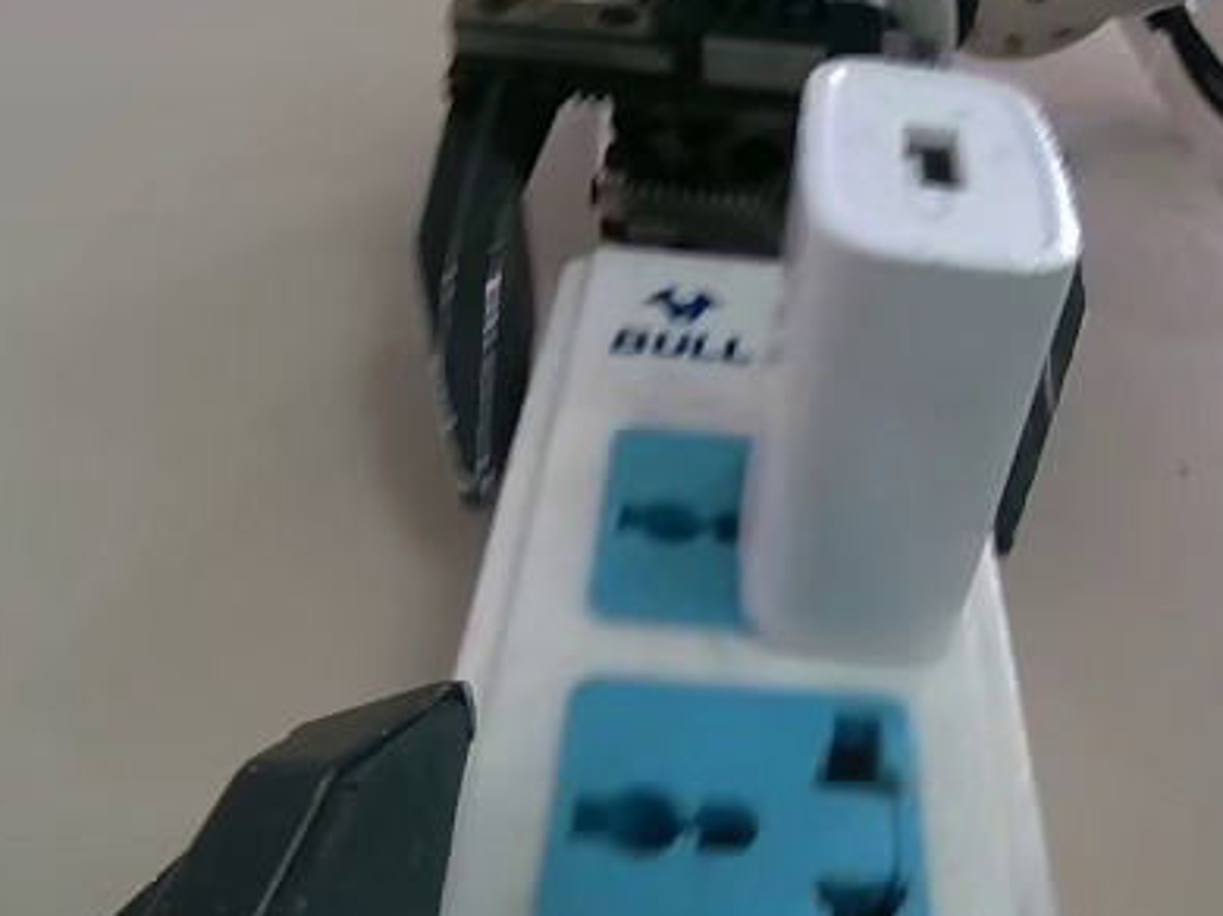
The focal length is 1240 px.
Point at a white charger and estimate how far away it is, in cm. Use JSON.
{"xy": [936, 221], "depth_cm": 10.2}
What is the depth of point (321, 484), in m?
0.188
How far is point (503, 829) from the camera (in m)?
0.111
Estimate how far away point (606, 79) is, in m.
0.197
